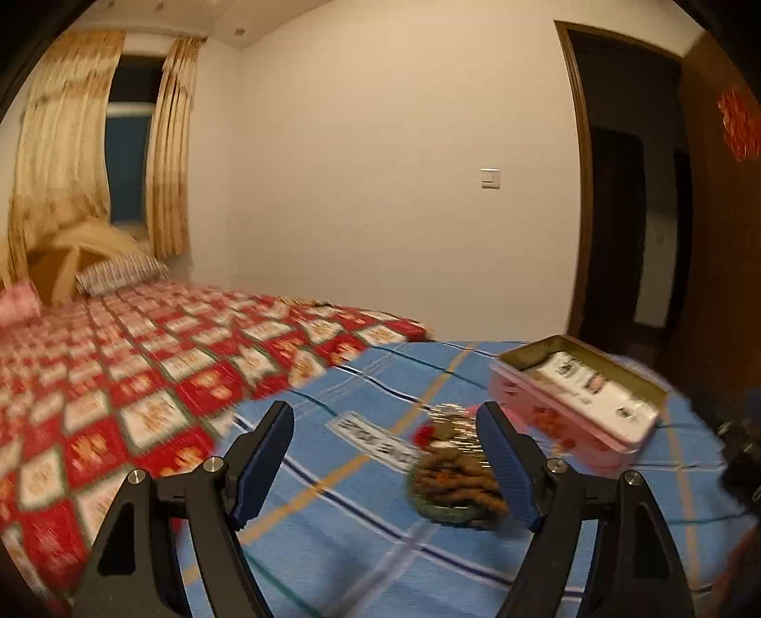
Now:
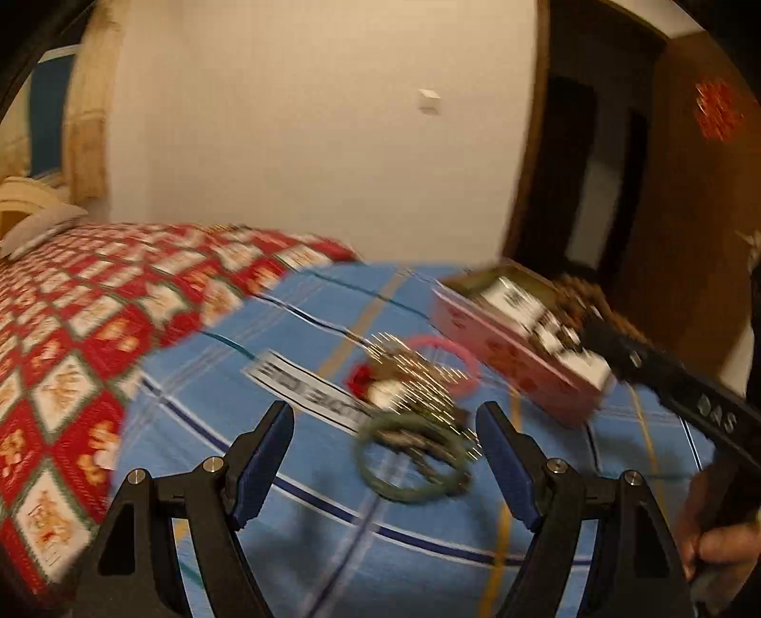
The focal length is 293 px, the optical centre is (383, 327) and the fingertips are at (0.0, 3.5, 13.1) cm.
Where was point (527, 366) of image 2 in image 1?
[567, 427]
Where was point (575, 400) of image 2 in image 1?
[612, 457]
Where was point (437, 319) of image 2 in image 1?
[493, 389]
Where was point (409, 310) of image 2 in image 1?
[469, 382]
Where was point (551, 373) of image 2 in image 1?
[586, 432]
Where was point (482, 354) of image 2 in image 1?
[529, 418]
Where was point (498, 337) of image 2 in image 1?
[541, 402]
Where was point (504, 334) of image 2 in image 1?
[548, 399]
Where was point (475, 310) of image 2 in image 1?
[523, 380]
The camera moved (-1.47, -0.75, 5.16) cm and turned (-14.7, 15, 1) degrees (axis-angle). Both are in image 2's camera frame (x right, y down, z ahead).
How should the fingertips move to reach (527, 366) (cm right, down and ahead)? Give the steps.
Same point in image 1: (567, 427)
Lens distortion: too large to triangulate
Depth by eye ≈ 22.6 cm
Right of the camera ≈ 12.2 cm
Down from the camera ≈ 3.3 cm
From the fingertips = (right, down, depth) − fingertips = (12.2, 3.3, 22.6) − (0.0, 3.5, 13.1) = (12.2, -0.2, 9.5) cm
If I closed now, would that point be between the fingertips? no
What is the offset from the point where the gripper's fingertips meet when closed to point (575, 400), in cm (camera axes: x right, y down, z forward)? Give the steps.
Same point in image 1: (612, 457)
Lens distortion: too large to triangulate
Depth by eye ≈ 19.3 cm
Right of the camera ≈ 15.4 cm
Down from the camera ≈ 5.9 cm
From the fingertips = (right, down, depth) − fingertips = (15.4, 5.9, 19.3) − (0.0, 3.5, 13.1) = (15.4, 2.4, 6.2) cm
If I closed now, would that point be between the fingertips? no
